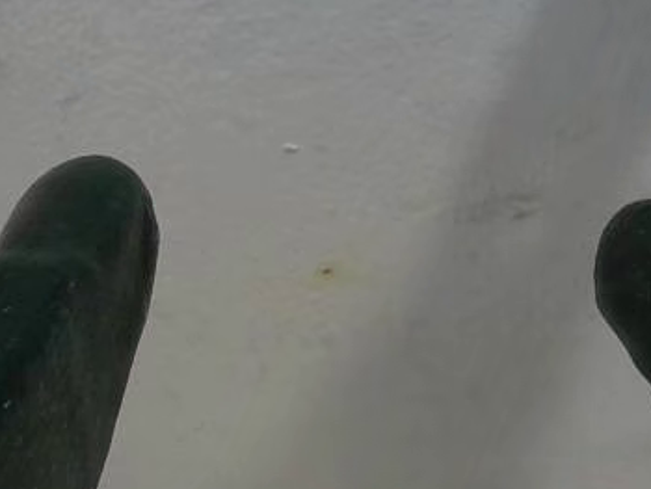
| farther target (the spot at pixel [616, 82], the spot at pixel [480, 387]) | The spot at pixel [480, 387] |
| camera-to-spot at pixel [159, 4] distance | 0.225 metres |
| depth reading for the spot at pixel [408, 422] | 0.351 metres |
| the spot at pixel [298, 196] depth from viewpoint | 0.271 metres |
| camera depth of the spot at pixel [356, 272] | 0.294 metres |
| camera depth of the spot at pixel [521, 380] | 0.328 metres |
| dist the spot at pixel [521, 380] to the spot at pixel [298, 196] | 0.134 metres |
